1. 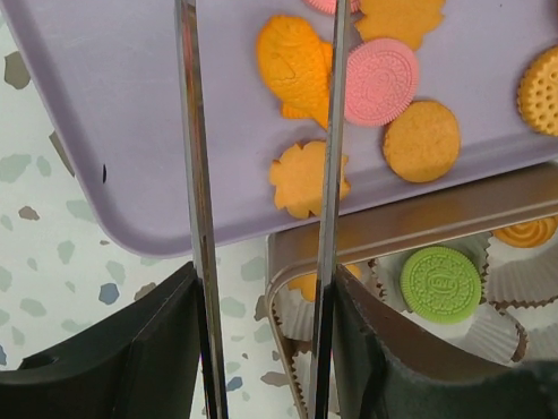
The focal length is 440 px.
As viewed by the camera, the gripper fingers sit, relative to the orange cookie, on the left.
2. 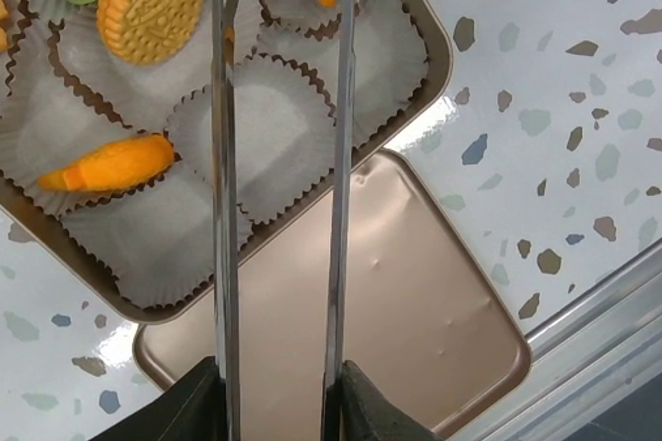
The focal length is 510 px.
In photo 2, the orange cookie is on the left.
